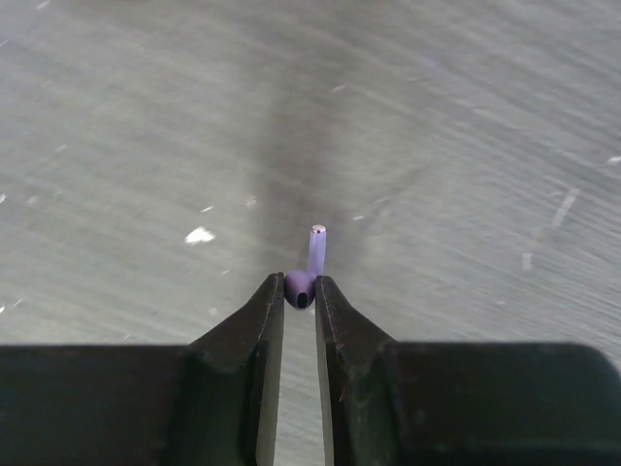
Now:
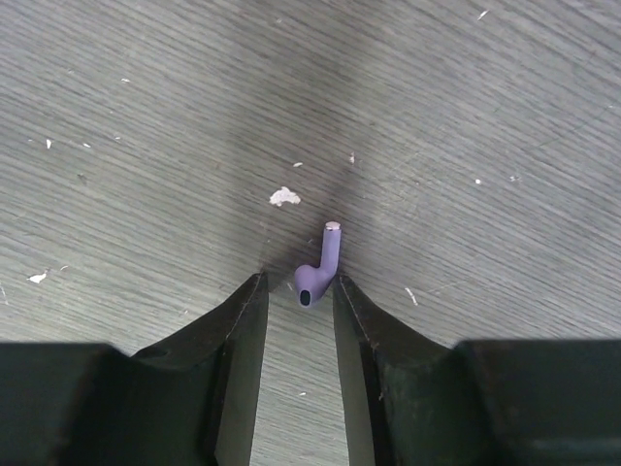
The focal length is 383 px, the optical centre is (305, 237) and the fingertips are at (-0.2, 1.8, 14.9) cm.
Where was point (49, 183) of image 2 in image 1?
[4, 230]
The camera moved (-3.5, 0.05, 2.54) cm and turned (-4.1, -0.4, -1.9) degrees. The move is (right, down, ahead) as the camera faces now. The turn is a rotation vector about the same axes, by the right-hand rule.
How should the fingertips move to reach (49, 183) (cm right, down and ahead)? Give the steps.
Same point in image 1: (4, 230)
Lens distortion: small
Without the rotation = (4, 230) rotated by (4.1, 0.4, 1.9) degrees = (8, 193)
Disparity in x = 8 - 49 = -41 px
Pixels from centre = 8 - 305 = -297 px
Depth = (focal length * move right - pixels from centre * move ahead) / disparity = (383 * (-3.5) - (-297) * 2.54) / (-41) = (-1340.5 - (-754.38)) / (-41) = -586.12 / (-41) = 14.3 cm
Right of the camera ~ -9.7 cm
Down from the camera ~ -2.1 cm
Offset = (right, down, depth) - fingertips = (-9.7, -2.1, 14.3) - (-0.2, 1.8, 14.9) = (-9.5, -3.9, -0.6) cm
Is that point where the fingertips would close? no
